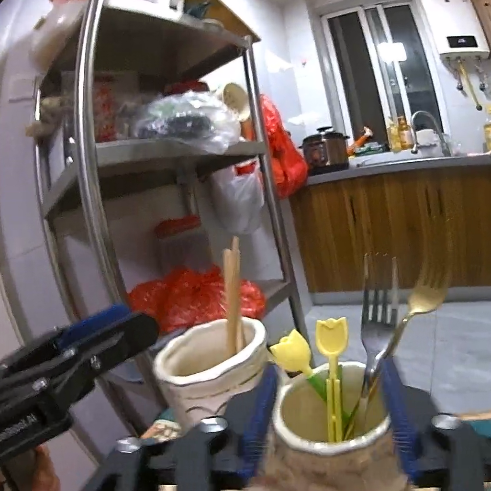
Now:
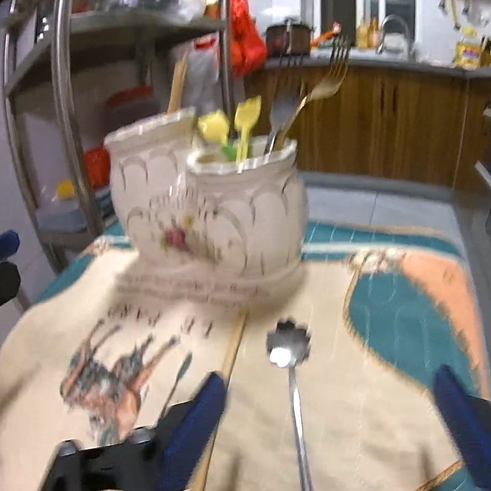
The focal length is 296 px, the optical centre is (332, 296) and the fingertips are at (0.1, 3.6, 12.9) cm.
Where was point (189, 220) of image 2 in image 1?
[283, 476]
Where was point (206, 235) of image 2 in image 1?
out of view
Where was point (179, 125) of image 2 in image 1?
[249, 363]
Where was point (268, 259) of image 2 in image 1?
out of view
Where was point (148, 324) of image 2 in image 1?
out of view
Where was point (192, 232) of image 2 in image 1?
[287, 485]
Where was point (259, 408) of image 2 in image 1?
out of view
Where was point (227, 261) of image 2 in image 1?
out of view
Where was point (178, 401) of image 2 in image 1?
out of view
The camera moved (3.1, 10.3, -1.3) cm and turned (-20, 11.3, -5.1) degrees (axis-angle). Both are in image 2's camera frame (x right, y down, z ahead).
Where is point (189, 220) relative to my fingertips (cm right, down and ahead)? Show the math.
Same point in image 1: (283, 476)
Lens distortion: too large to triangulate
Estimated depth ≈ 19.0 cm
Right of the camera ≈ -10.3 cm
Down from the camera ≈ -5.4 cm
From the fingertips = (right, down, depth) - fingertips = (-10.3, -5.4, 19.0) - (0.1, 3.6, 12.9) = (-10.4, -9.0, 6.1) cm
Between the fingers? no
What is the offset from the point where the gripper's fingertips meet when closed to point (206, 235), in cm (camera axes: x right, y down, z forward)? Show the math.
Same point in image 1: out of view, so can't triangulate
Estimated depth ≈ 18.9 cm
Right of the camera ≈ -8.8 cm
Down from the camera ≈ -4.2 cm
From the fingertips = (right, down, depth) - fingertips = (-8.8, -4.2, 18.9) - (0.1, 3.6, 12.9) = (-8.9, -7.8, 6.0) cm
Between the fingers? no
